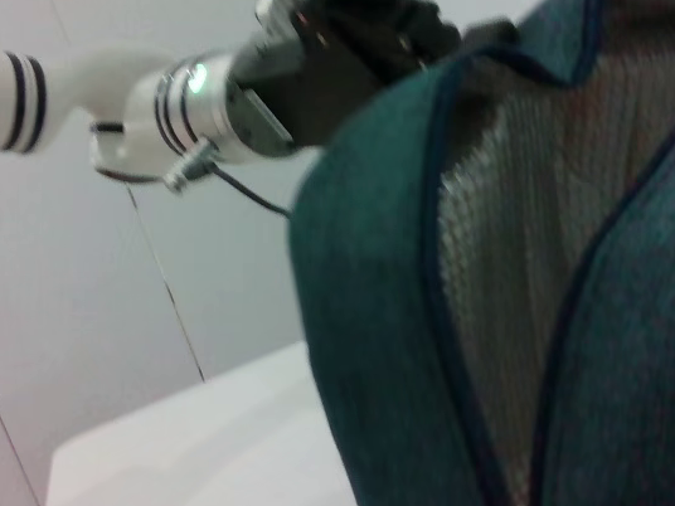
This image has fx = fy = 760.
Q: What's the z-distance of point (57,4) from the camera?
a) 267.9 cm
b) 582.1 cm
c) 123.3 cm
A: c
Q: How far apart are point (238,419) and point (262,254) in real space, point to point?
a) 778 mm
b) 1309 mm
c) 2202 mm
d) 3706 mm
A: a
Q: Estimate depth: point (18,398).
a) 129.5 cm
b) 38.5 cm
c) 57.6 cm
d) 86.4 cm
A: a
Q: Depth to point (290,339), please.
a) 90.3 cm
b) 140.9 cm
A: b
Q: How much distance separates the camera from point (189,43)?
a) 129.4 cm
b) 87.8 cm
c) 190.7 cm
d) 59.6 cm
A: a
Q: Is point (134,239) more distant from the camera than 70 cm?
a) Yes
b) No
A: a
